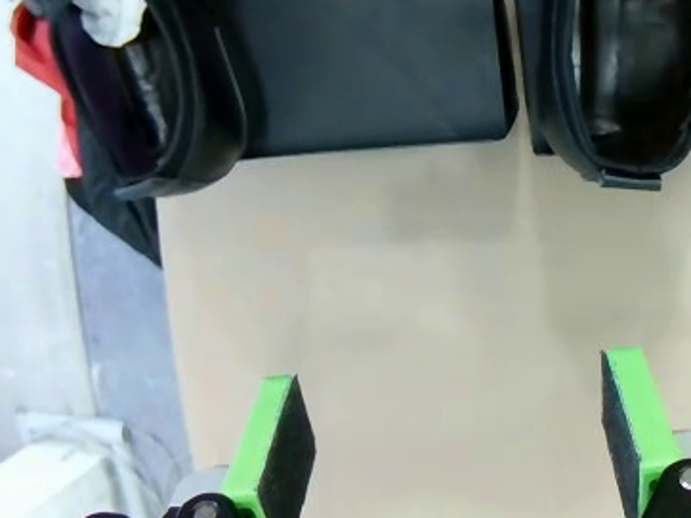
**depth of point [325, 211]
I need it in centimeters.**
44.5 cm.

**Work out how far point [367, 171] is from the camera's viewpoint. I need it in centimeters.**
43.1 cm.

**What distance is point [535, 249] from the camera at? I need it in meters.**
0.409 m.

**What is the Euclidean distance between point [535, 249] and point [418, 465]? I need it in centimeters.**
17.1 cm.

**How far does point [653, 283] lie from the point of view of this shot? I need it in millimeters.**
390 mm.

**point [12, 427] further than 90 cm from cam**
Yes.

